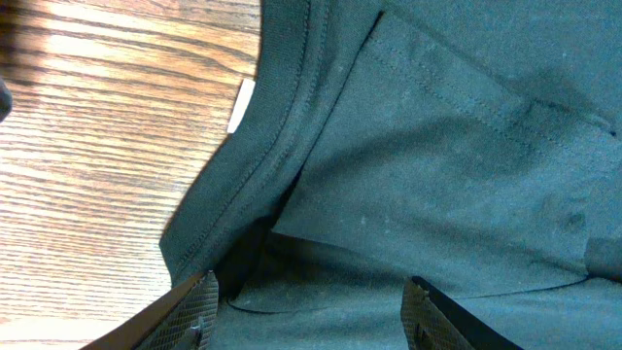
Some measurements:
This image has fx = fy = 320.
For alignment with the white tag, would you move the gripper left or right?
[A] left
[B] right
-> [A]
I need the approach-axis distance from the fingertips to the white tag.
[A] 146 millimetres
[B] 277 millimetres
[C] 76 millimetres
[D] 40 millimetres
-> [C]
